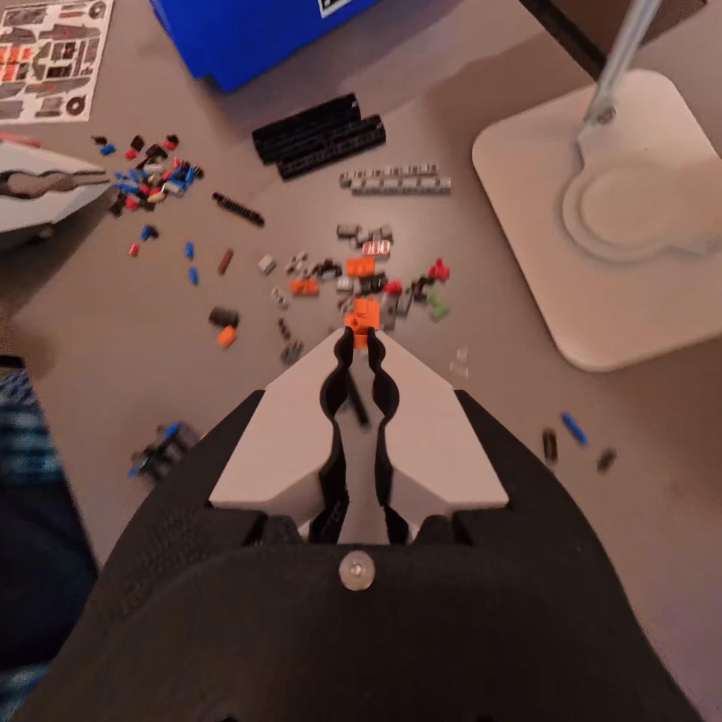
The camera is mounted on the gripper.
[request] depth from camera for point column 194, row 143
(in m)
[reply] Maybe 0.305 m.
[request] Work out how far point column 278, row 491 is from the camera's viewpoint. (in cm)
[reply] Somewhere near 6.5 cm.
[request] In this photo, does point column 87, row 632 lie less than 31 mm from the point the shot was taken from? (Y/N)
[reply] N
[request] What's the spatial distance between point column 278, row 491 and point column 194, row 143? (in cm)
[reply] ~37.6 cm
